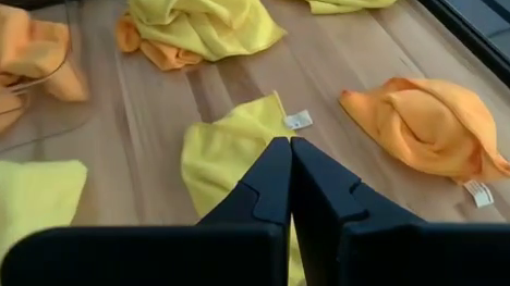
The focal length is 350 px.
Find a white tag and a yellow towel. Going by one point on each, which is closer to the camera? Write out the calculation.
White tag: pixel (298, 122), depth: about 44.8 cm
Yellow towel: pixel (225, 145), depth: about 40.2 cm
Comparison: 40.2 < 44.8
Closer to the camera: yellow towel
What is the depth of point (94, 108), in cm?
46.2
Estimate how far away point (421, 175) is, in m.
0.407
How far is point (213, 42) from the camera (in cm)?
48.7
